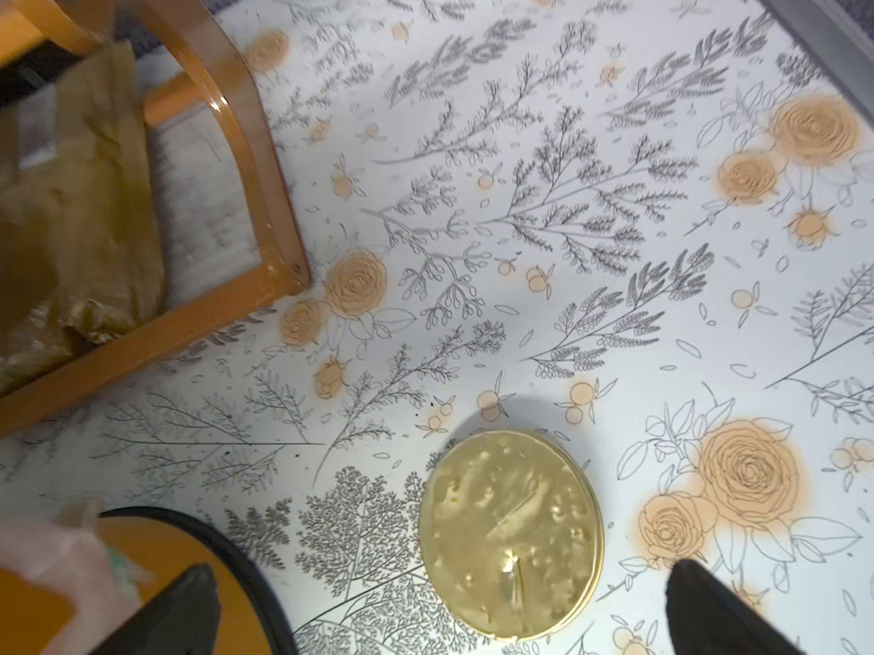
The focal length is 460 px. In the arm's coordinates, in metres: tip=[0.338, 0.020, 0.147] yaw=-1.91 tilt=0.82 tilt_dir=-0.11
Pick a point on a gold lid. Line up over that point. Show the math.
Gold lid: at (512, 534)
Spot straight below the gripper: (505, 537)
Offset right in the image ≈ 0.003 m
Offset up in the image ≈ 0.001 m
Image right, in the arm's axes = (cos(yaw), sin(yaw)) = (cos(-1.91), sin(-1.91)) = (-0.333, -0.943)
Image up, in the arm's axes = (-sin(yaw), cos(yaw)) = (0.943, -0.333)
Move = offset right × image right + offset up × image up = 0.003 × (-0.333, -0.943) + 0.001 × (0.943, -0.333) = (0.000, -0.003) m
Target = tip + move = (0.338, 0.020) + (0.000, -0.003) = (0.338, 0.017) m
Distance to move = √(0.000² + (-0.003)²) = 0.003 m
Already lined up (within 0.02 m)? 0.003 < 0.02, so yes
